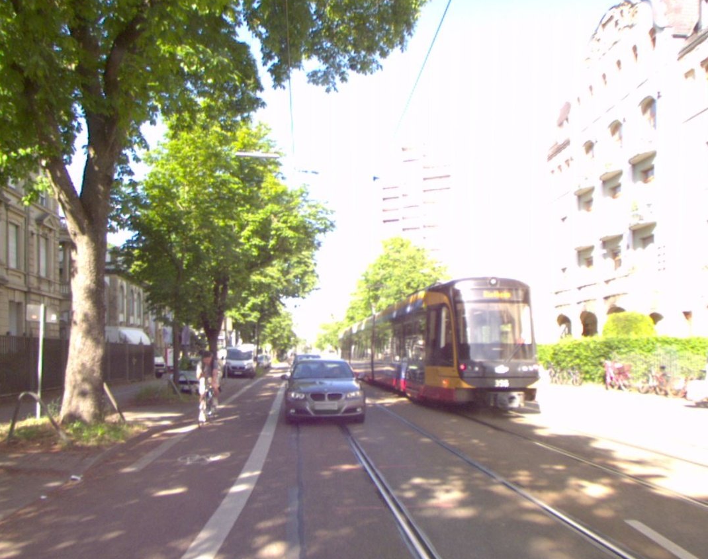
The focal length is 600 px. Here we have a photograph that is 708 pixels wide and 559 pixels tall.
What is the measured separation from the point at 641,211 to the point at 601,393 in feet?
41.1

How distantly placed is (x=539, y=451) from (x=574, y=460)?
0.89 m

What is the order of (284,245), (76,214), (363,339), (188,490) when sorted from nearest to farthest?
(188,490) < (76,214) < (284,245) < (363,339)

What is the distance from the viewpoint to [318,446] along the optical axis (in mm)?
10216

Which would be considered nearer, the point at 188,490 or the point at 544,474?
the point at 188,490

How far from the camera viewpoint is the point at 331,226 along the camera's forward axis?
1079 inches

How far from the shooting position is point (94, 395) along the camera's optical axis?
1031cm

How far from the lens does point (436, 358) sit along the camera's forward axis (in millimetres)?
14999

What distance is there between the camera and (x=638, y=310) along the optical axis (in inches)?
1153

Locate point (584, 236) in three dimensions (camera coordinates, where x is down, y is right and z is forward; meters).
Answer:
(-2.37, 14.00, 38.70)

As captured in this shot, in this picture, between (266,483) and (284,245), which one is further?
(284,245)

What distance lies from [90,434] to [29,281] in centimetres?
2426

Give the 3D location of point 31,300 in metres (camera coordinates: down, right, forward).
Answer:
(1.12, -16.81, 30.34)

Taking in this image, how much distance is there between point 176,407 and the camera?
1779 centimetres

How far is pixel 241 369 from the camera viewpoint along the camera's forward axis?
129ft

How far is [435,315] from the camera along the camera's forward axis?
49.4 feet

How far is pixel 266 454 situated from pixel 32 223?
1060 inches

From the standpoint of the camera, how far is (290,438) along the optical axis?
36.7ft

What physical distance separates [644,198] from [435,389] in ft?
74.9

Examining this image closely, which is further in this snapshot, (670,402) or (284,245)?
(284,245)

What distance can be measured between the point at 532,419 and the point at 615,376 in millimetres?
10093

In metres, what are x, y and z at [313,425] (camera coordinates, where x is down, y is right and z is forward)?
(3.34, -0.96, 13.24)

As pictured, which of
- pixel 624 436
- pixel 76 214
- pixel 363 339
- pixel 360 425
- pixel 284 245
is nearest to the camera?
pixel 76 214
